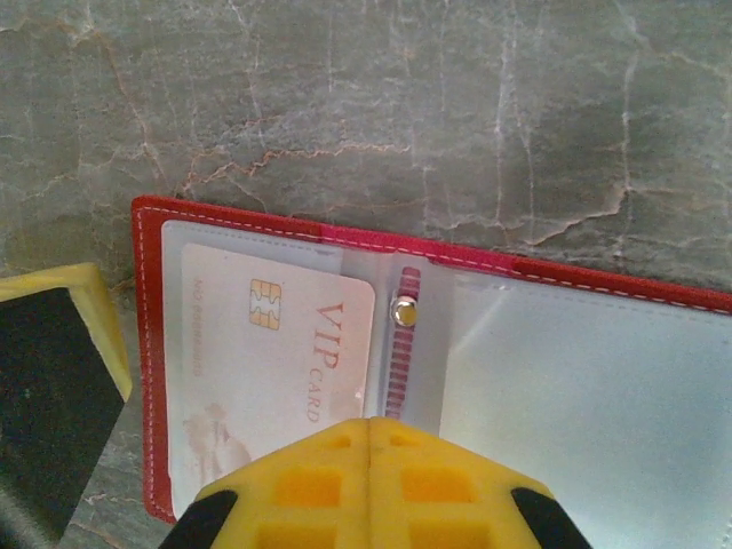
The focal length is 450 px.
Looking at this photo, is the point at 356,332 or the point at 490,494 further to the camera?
the point at 356,332

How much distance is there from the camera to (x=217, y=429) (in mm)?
129

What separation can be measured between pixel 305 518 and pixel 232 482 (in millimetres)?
14

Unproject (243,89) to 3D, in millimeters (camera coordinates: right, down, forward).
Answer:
(-31, -43, 107)

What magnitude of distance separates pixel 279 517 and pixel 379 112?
3.01 inches

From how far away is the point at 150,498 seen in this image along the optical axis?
0.504 feet

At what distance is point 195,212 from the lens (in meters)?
0.12

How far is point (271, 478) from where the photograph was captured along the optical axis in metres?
0.07

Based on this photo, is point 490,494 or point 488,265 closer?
point 490,494

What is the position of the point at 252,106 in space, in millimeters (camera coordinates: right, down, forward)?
(-28, -39, 107)

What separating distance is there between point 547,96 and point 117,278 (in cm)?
13.0

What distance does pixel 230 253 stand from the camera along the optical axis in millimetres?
115

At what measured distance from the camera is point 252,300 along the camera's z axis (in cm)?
11.5

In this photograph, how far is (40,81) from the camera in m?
0.13

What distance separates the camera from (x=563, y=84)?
0.08 metres

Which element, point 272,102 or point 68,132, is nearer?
point 272,102

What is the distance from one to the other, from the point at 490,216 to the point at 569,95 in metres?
0.03
